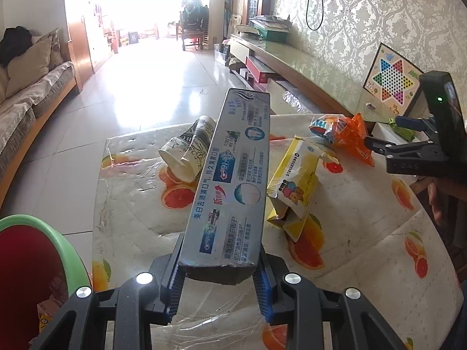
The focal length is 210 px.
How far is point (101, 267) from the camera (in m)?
0.178
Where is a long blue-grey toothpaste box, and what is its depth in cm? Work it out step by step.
Location: (232, 179)
Edge pixels: (200, 178), (266, 195)
Apparent size = √((266 - 200)² + (195 - 178)²) = 68 px
Real size ≈ 3.6 cm
Depth = focal length × real size / apparent size = 210 × 3.6 / 68 = 11.1 cm
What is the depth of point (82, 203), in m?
0.737
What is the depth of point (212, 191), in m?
0.106
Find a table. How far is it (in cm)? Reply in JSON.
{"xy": [369, 232], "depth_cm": 21.6}
